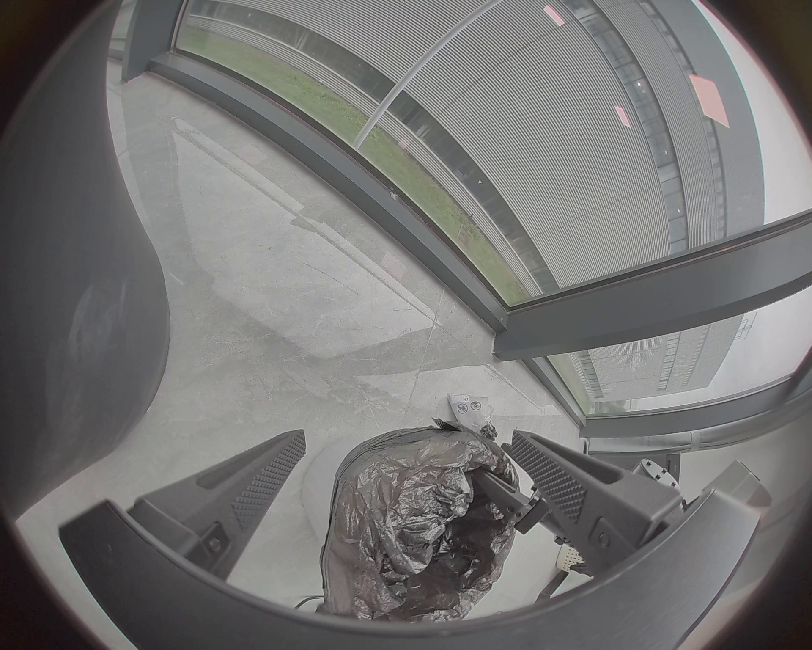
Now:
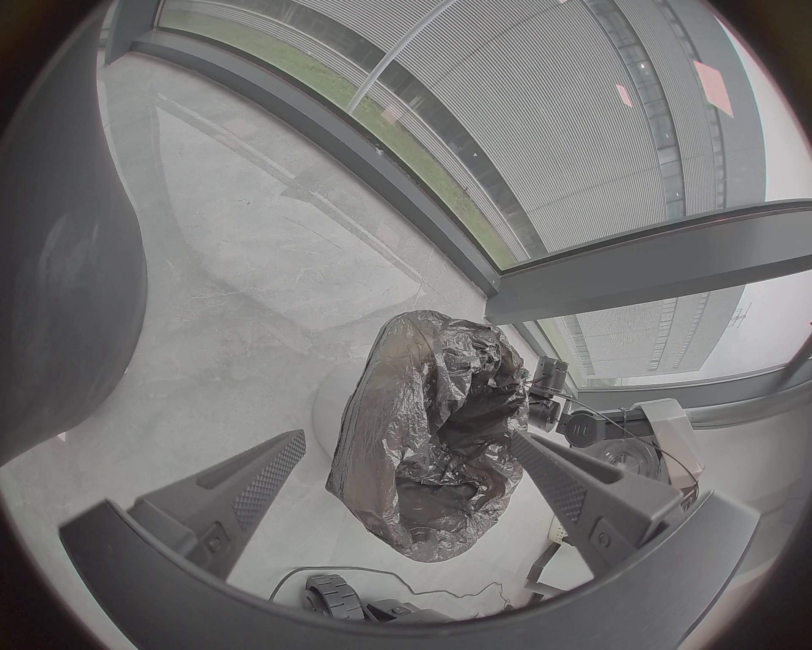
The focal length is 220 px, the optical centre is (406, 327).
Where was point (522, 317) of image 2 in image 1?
[531, 353]
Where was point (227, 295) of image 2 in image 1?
[249, 341]
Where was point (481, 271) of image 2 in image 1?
[489, 309]
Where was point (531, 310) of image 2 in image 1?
[540, 347]
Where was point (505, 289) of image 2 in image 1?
[513, 326]
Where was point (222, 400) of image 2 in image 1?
[244, 441]
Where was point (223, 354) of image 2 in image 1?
[245, 398]
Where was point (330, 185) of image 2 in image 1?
[348, 230]
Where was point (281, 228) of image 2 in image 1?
[301, 275]
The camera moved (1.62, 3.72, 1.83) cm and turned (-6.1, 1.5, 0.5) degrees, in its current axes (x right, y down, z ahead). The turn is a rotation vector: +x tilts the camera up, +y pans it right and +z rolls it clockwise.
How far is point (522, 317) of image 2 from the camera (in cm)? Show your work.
Same point in image 1: (531, 353)
Lens distortion: too large to triangulate
Depth by eye ≈ 58.4 cm
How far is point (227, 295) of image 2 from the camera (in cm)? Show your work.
Same point in image 1: (249, 341)
Lens distortion: too large to triangulate
Depth by eye ≈ 25.1 cm
